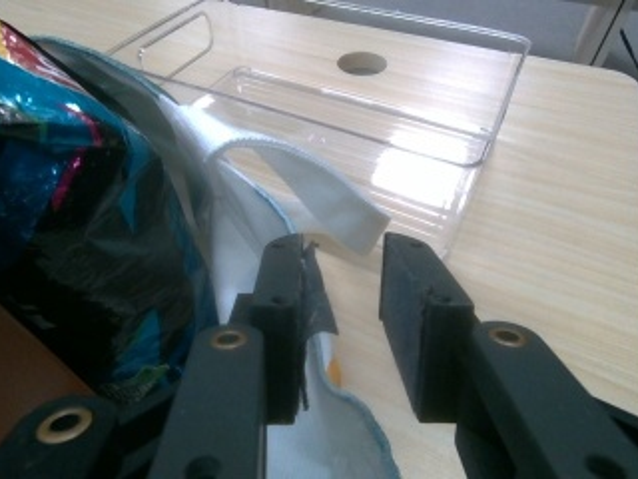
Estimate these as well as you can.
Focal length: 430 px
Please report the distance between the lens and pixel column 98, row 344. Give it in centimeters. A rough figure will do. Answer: Roughly 13 centimeters
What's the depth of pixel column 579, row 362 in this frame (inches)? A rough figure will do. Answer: Roughly 9 inches
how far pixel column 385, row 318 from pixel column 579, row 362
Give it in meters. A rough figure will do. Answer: Roughly 0.18 meters
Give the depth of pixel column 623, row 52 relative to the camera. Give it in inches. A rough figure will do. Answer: Roughly 68 inches
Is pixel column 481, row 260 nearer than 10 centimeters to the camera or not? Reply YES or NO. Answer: NO
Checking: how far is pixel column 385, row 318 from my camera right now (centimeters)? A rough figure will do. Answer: Roughly 10 centimeters
